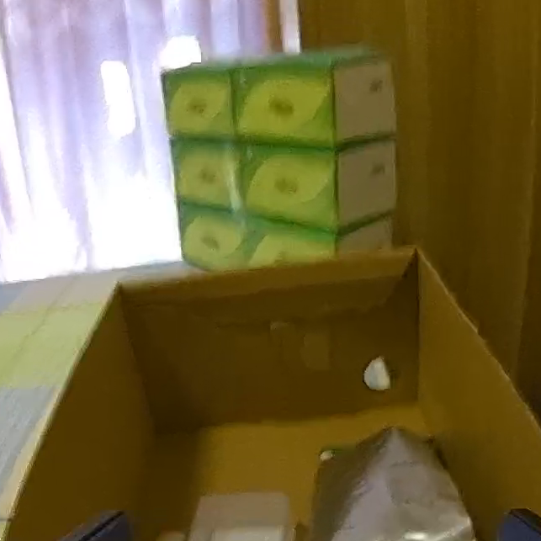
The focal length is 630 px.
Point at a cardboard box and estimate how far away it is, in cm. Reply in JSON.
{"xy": [205, 384], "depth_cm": 46.6}
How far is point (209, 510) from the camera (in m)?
0.40
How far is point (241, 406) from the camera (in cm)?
47.8
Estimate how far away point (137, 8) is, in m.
1.35
